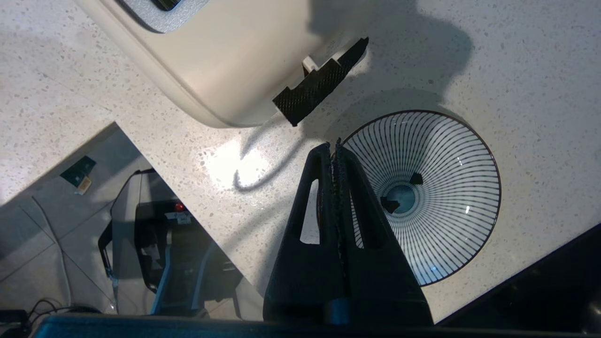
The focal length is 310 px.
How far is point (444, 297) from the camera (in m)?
0.356
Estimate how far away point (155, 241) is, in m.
0.992
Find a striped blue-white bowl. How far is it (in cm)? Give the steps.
Location: (424, 155)
Edges: (397, 112), (475, 254)
Size in pixels = √((475 − 397)² + (254 − 112)²) = 162 px
True size ≈ 16.8 cm
Distance = focal length × true size ÷ size in pixels = 310 × 16.8 ÷ 162 = 32.1 cm
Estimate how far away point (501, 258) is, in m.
0.349
